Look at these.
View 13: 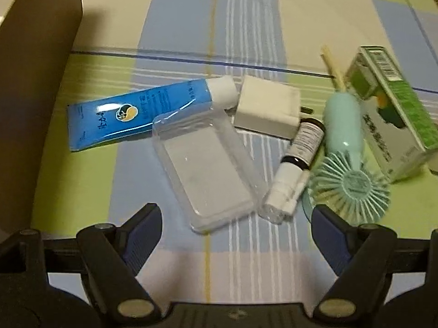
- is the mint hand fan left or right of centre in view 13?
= right
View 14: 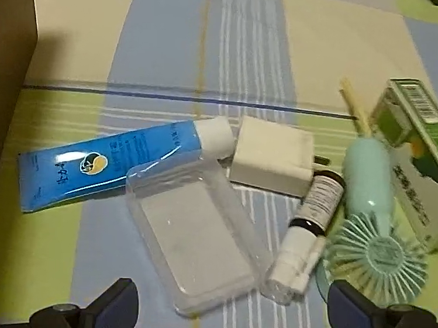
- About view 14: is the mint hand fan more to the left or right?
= right
